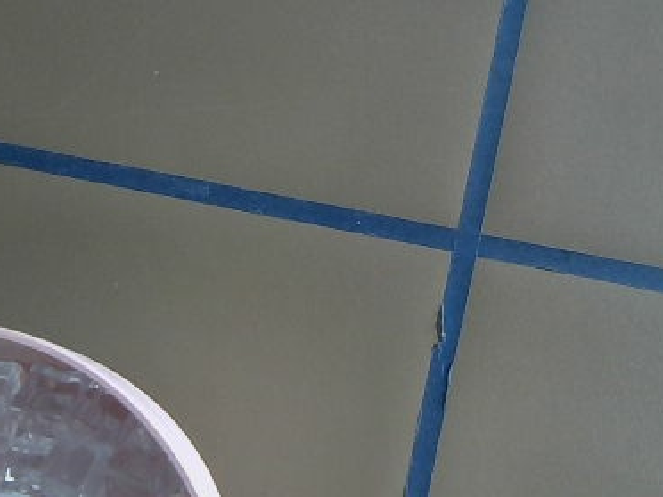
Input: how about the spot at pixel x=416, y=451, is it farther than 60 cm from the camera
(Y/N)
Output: N
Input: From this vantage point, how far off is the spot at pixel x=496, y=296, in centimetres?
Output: about 35.0 cm
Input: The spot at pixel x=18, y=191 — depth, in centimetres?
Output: about 38.4 cm
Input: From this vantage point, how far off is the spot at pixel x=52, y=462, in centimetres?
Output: about 32.0 cm
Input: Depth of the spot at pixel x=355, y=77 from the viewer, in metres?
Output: about 0.366 m
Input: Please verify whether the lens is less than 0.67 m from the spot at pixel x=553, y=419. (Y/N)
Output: Y
